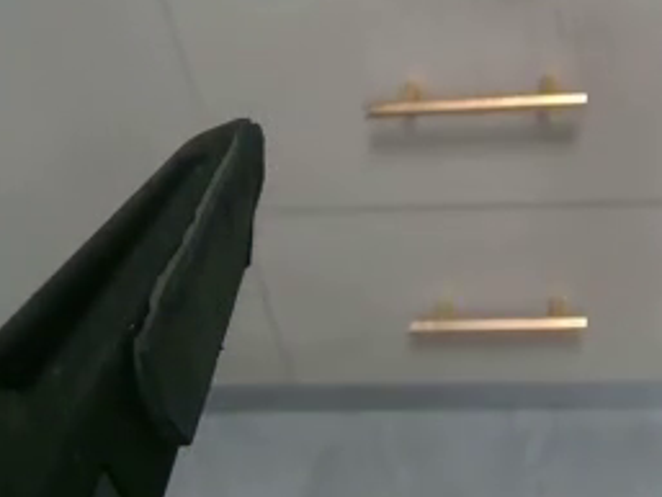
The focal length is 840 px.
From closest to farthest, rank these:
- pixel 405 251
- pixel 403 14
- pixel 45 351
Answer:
pixel 45 351 → pixel 403 14 → pixel 405 251

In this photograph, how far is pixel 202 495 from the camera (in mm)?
903

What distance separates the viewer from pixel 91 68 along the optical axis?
65.3 cm

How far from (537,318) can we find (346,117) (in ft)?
0.915

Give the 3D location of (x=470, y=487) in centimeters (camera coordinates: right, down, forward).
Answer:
(13.5, 23.0, 82.4)

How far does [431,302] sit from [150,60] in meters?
0.325

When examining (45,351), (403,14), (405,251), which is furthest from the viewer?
(405,251)

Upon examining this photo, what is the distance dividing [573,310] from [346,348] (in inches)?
9.22

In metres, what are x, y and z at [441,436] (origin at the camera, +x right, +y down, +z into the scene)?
(0.114, 0.190, 0.870)

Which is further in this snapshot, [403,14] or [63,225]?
[63,225]

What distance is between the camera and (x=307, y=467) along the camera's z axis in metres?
0.889

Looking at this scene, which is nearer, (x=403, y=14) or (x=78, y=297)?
(x=78, y=297)

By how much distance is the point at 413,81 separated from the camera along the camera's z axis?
59.9cm

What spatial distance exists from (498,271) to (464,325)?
67 millimetres

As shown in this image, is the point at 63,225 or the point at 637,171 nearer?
the point at 637,171

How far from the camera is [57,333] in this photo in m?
0.093

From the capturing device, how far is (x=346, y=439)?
899 millimetres

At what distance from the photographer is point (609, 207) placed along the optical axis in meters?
0.654

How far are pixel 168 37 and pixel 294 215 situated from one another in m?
0.185

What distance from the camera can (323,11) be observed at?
57.0 centimetres

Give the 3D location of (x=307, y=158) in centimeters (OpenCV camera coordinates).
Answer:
(-1.7, -7.2, 67.6)

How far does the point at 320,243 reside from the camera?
2.462 feet

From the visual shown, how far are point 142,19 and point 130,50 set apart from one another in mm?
31
